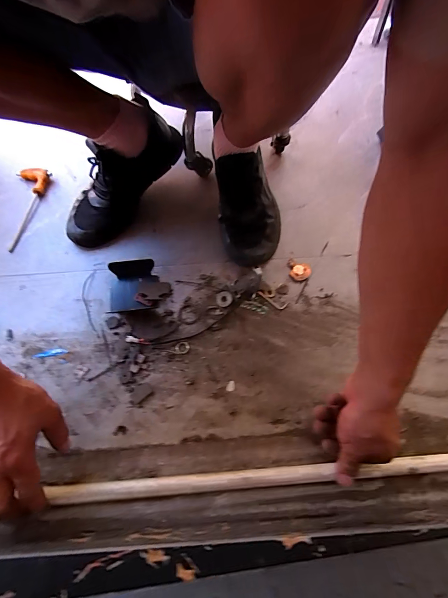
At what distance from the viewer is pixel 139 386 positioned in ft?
1.576

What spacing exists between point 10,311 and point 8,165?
350mm

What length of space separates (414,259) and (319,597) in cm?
32.4

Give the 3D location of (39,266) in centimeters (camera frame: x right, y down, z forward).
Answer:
(-33.4, -5.9, 57.6)

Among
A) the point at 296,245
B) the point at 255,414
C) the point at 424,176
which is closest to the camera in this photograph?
the point at 424,176

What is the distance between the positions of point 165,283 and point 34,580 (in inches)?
15.73

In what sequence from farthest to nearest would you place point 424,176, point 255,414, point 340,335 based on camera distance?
point 340,335
point 255,414
point 424,176

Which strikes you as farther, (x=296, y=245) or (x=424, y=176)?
(x=296, y=245)

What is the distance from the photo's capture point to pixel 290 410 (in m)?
0.463

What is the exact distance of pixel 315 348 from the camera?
1.643ft

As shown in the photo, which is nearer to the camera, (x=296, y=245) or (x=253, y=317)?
(x=253, y=317)

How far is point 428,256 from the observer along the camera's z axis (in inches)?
10.45

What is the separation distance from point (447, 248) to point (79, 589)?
1.528 ft

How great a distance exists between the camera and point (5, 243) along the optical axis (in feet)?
1.972

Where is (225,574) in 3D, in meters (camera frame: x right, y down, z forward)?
(0.001, 0.275, 0.317)

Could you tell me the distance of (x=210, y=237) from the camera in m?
0.606

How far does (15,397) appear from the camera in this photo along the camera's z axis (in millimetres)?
354

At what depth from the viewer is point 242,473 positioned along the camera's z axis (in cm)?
41.2

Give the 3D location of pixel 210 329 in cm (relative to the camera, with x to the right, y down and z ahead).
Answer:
(-2.2, 5.0, 51.7)

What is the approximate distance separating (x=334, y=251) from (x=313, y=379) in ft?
0.785

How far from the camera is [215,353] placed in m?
0.501

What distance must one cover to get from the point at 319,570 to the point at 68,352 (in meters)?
0.431

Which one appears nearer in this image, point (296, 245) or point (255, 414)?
point (255, 414)
